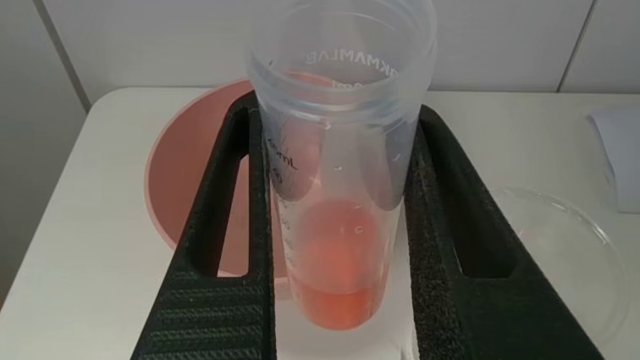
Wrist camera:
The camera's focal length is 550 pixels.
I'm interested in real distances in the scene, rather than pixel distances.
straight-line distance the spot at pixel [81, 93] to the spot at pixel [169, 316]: 45.2 cm.
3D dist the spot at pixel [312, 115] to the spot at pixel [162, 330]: 4.4 cm.
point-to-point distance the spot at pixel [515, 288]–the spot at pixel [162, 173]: 28.0 cm.
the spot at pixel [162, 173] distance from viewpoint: 32.9 cm.
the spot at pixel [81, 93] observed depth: 47.2 cm.
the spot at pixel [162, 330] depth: 7.3 cm.
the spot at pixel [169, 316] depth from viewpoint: 7.5 cm.
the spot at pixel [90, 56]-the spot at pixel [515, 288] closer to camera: The spot at pixel [515, 288].
